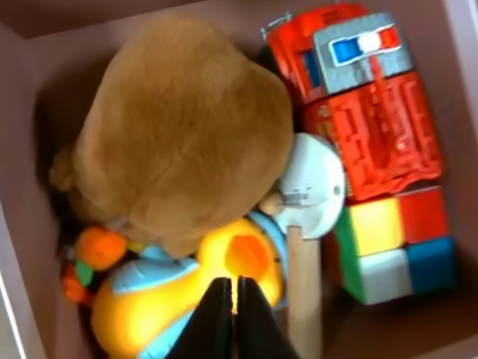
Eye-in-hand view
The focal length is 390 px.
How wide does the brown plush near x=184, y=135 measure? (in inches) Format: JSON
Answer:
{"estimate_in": 3}
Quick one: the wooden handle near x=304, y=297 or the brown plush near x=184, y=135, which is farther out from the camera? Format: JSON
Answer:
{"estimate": "wooden handle"}
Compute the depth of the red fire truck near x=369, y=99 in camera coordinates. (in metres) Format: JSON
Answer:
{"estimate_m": 0.17}
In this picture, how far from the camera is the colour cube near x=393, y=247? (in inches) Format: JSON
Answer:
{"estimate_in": 7}
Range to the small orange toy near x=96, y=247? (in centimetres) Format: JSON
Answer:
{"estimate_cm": 17}
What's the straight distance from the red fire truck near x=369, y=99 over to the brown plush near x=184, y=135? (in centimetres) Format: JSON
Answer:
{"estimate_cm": 8}
